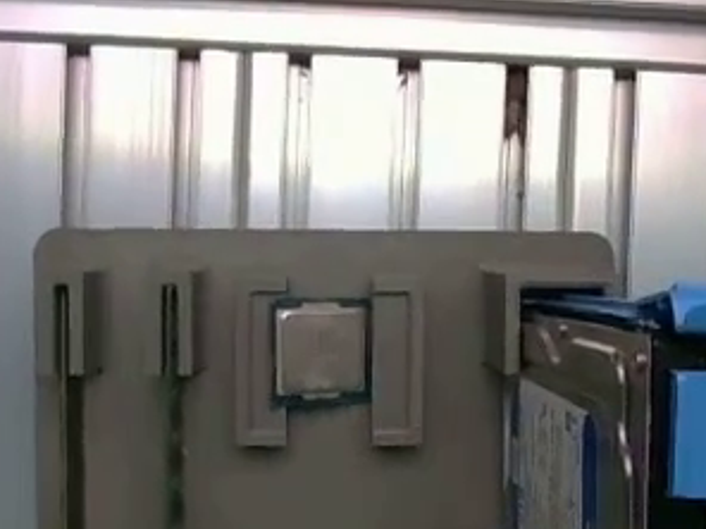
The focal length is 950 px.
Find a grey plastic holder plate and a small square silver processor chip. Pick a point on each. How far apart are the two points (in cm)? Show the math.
Grey plastic holder plate: pixel (337, 518), depth ~ 34.1 cm
Small square silver processor chip: pixel (320, 337), depth ~ 33.0 cm
Difference in the image plane ~ 6.6 cm
Depth difference = 34.1 - 33.0 = 1.1 cm
Total distance = sqrt(difference in the image plane**2 + depth difference**2) = sqrt(6.6**2 + 1.1**2) = 6.7 cm
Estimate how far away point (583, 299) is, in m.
0.29
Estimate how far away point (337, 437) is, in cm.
34.0
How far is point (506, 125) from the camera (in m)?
0.35
